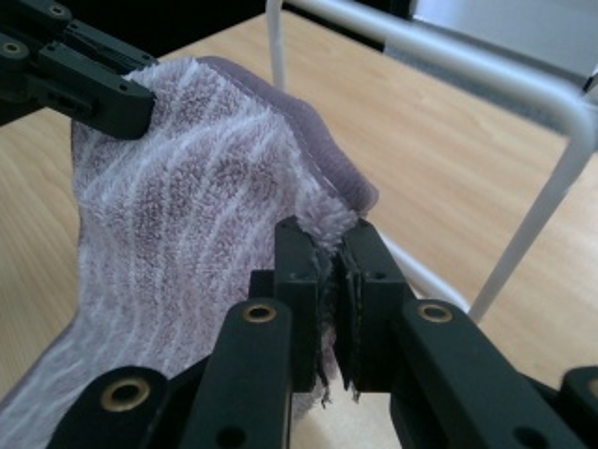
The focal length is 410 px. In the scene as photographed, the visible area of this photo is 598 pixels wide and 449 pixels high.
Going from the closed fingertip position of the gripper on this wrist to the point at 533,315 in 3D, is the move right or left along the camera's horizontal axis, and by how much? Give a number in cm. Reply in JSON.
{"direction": "right", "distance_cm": 15.1}

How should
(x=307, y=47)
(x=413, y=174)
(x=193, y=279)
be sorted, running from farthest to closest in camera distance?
(x=307, y=47)
(x=413, y=174)
(x=193, y=279)

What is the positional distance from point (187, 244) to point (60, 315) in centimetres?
20.1

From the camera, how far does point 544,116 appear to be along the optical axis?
54.73 inches

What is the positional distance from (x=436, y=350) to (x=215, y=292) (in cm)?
8.8

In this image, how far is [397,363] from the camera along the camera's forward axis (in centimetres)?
7.7

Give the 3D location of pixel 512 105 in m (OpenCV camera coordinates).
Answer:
(0.746, -0.415, 1.438)

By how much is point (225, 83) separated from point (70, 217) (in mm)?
277

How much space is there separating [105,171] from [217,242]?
67 millimetres

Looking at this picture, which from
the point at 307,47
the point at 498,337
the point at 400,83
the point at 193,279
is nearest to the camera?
the point at 193,279

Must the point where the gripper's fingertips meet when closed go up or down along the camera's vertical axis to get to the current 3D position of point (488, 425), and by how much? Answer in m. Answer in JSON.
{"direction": "down", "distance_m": 0.017}

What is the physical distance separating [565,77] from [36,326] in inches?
67.61

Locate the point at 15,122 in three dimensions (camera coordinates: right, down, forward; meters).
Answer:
(-0.320, -0.115, 0.445)

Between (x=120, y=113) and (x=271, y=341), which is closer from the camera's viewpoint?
(x=271, y=341)

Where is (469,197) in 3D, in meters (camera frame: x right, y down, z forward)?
(0.143, -0.023, 0.344)

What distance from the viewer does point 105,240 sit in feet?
0.563

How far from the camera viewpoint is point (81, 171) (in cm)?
17.1

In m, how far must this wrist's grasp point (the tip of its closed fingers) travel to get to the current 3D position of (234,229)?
0.030

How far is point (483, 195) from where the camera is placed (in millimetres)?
346

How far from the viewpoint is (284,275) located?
7.9 cm

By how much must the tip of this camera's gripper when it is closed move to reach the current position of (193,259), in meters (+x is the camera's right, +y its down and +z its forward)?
(-0.043, 0.006, 0.032)

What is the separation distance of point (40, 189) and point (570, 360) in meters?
0.445

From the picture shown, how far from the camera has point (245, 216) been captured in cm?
12.4

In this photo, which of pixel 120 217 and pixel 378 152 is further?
pixel 378 152

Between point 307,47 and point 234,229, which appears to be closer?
point 234,229

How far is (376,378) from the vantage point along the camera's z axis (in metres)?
0.079

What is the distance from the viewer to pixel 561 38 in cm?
138.4
